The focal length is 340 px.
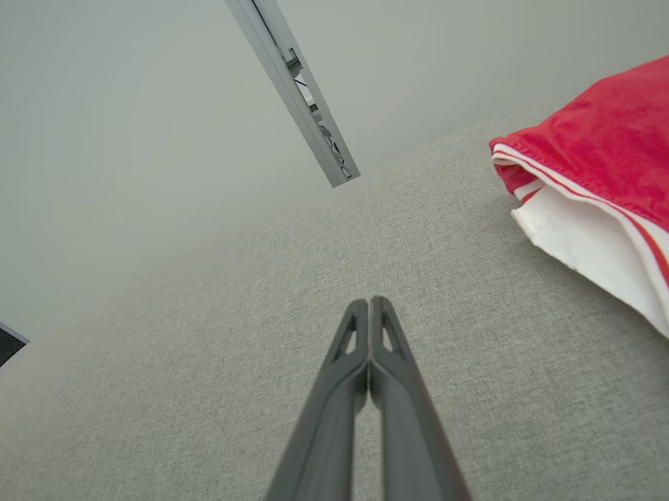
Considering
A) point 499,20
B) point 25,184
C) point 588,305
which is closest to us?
point 588,305

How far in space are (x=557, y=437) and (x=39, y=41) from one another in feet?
2.79

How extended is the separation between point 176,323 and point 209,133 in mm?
466

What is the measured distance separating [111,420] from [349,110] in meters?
0.60

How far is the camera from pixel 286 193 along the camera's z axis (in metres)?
0.75

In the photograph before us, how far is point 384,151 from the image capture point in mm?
708

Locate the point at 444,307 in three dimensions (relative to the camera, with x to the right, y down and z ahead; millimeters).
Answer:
(64, 33, 193)

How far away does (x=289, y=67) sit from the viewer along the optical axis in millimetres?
644

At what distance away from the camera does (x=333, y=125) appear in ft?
2.24

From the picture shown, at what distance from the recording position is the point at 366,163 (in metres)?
0.72

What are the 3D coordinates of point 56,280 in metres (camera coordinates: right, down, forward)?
(-0.676, 0.075, 0.877)

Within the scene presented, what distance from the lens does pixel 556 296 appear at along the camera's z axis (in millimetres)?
166

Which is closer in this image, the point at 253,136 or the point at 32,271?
the point at 253,136

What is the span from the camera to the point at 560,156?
7.07 inches

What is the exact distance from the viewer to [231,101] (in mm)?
659

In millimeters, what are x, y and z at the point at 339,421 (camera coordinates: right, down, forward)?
(1, 33, 64)

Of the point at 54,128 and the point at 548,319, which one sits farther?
the point at 54,128

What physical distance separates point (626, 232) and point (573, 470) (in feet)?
0.34

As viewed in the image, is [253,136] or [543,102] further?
[253,136]

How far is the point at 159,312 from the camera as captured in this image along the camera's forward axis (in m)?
0.38

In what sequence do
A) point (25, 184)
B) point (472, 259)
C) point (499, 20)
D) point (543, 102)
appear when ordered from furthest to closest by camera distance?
point (25, 184) > point (499, 20) > point (543, 102) > point (472, 259)

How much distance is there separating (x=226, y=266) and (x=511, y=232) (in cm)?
28.8

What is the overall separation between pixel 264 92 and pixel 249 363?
0.55 metres
